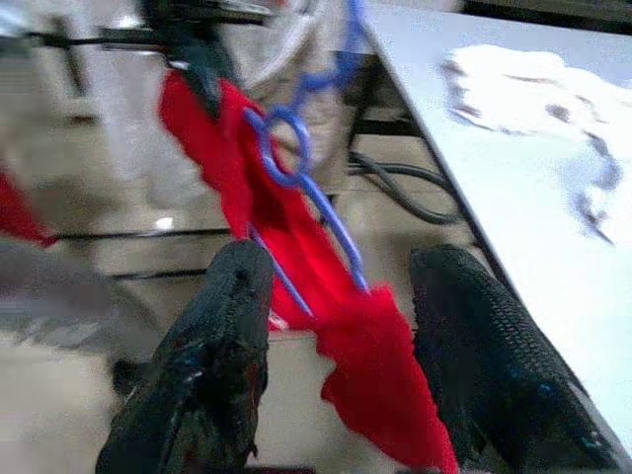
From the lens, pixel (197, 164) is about 12.2 in away.
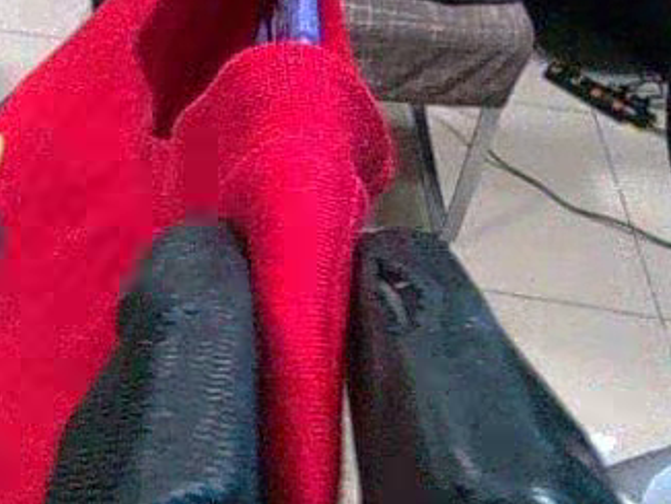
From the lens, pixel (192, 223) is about 3.3 in away.
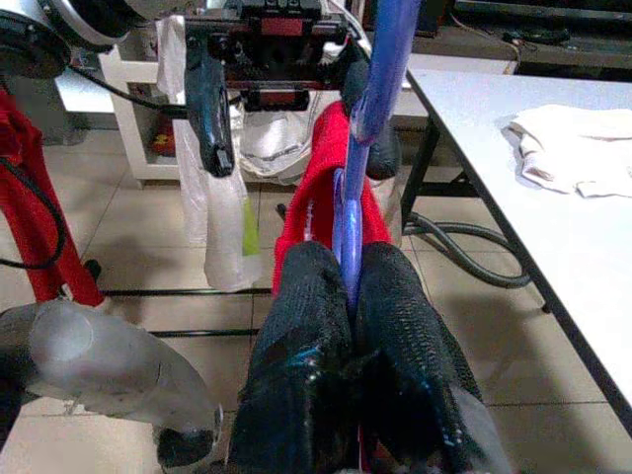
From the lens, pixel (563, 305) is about 13.6 in away.
